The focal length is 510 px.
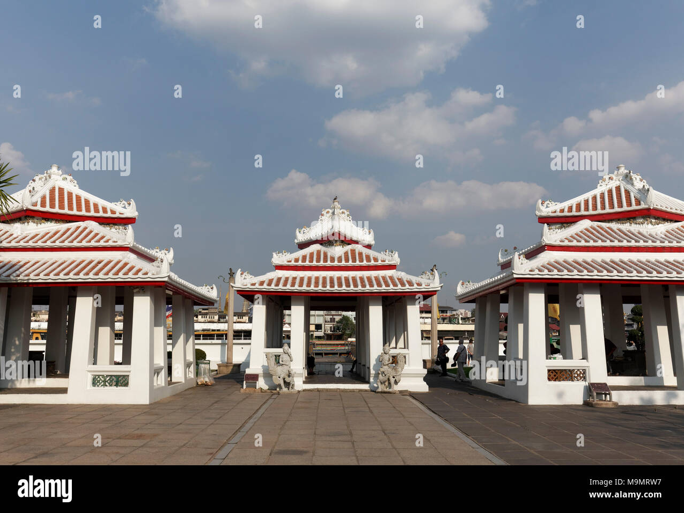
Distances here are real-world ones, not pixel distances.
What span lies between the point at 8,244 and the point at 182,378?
6.57 metres

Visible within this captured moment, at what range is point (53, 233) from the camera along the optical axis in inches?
595

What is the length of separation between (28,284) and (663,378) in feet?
59.0

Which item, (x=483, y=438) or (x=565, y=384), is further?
(x=565, y=384)

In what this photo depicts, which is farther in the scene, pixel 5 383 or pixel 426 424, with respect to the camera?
pixel 5 383

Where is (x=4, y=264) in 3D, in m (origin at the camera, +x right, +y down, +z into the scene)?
(-9.23, 0.23, 13.96)

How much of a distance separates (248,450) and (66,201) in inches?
485

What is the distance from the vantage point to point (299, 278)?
16.8 meters

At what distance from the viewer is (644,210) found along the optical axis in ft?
52.1

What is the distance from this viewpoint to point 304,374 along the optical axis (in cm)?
1784

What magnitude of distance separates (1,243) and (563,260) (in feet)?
51.7

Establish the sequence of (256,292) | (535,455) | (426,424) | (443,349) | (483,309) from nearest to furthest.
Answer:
(535,455), (426,424), (256,292), (483,309), (443,349)

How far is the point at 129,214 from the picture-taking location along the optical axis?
16.5 meters

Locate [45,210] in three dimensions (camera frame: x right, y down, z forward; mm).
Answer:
(-9086, -1406, 15691)

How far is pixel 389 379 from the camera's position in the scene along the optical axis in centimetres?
1572

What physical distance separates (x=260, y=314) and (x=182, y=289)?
8.89ft

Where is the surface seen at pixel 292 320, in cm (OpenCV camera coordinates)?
(-162, 208, 1665)

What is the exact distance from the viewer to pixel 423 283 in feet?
53.0

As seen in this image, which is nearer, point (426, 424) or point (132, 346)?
point (426, 424)

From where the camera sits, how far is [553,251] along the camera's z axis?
1454 cm

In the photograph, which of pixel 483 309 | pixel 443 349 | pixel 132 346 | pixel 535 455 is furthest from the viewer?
pixel 443 349

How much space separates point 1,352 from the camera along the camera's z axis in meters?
14.9

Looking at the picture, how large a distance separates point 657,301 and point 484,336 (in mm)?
5841
